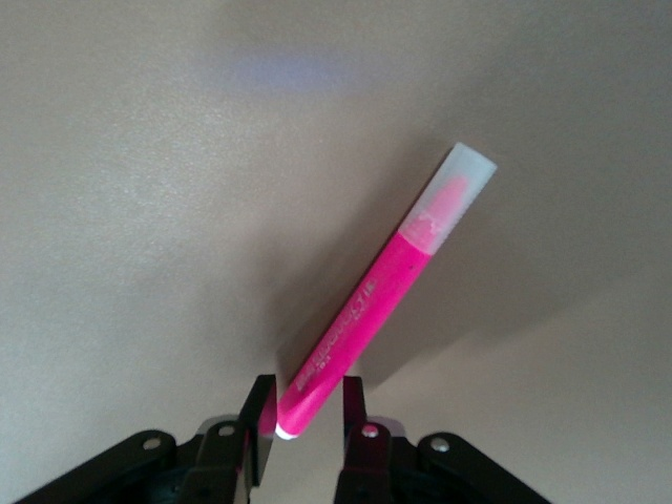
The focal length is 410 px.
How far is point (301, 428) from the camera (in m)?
0.165
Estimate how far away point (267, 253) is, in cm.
15.0
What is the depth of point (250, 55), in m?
0.126
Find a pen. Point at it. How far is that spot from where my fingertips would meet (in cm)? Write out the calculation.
Where the fingertips would meet: pixel (311, 401), depth ≈ 16.4 cm
Pen: pixel (389, 294), depth ≈ 14.7 cm
Forward = object depth - fingertip depth = 14.7 - 16.4 = -1.7 cm
Right of the fingertips ≈ 2.9 cm
Down from the fingertips ≈ -4.5 cm
Distance = √(forward² + right² + down²) = √((-1.7)² + 2.9² + (-4.5)²) = 5.6 cm
